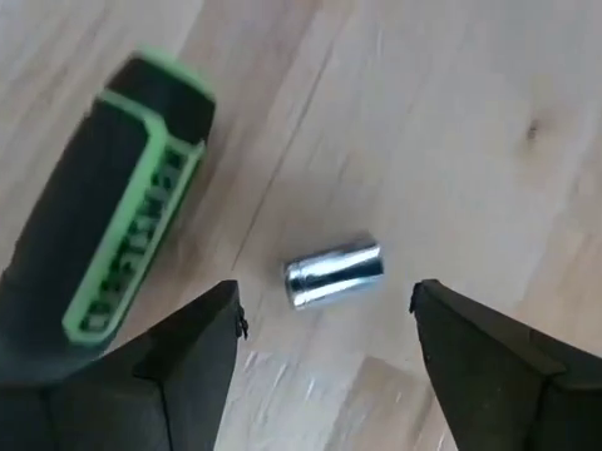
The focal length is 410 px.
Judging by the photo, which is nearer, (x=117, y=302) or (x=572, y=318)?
(x=117, y=302)

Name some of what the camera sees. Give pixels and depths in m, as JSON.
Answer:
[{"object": "small silver socket", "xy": [331, 276], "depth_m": 0.121}, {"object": "green-and-black screwdriver", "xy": [104, 271], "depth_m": 0.090}]

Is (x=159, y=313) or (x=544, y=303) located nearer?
(x=159, y=313)

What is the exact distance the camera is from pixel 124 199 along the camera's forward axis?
0.089 metres

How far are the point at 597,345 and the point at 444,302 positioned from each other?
10.3 centimetres

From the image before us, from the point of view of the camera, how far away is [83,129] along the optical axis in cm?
9.0

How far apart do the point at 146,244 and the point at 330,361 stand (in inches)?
2.74

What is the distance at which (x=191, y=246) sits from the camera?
0.119m

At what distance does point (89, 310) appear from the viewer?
0.090 m

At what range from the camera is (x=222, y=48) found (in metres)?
0.119

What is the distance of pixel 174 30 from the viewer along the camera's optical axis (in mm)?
116

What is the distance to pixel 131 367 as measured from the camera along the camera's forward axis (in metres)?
0.061

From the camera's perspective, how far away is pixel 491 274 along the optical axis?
0.460 feet

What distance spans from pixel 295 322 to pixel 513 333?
0.067 metres

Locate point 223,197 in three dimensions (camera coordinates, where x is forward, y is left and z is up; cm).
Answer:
(12.1, 2.3, 0.8)

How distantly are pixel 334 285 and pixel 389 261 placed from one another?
2.2 centimetres

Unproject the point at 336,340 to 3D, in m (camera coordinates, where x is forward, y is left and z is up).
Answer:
(0.130, -0.011, -0.037)
